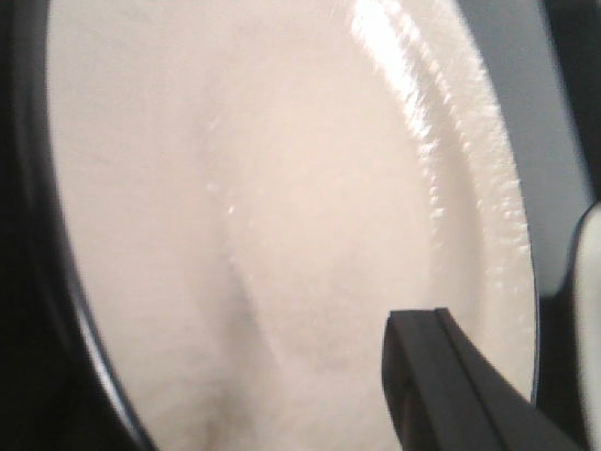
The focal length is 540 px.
the point at (42, 34)-the point at (285, 57) closer to camera: the point at (42, 34)
the point at (230, 164)-the point at (290, 30) closer to camera: the point at (230, 164)
the point at (286, 130)-the point at (205, 256) closer to camera: the point at (205, 256)
camera depth of the point at (188, 300): 4.6 in
straight-line distance the point at (230, 164) to the point at (290, 30): 2.2 in
d(the point at (285, 57), the point at (188, 300)): 3.6 in
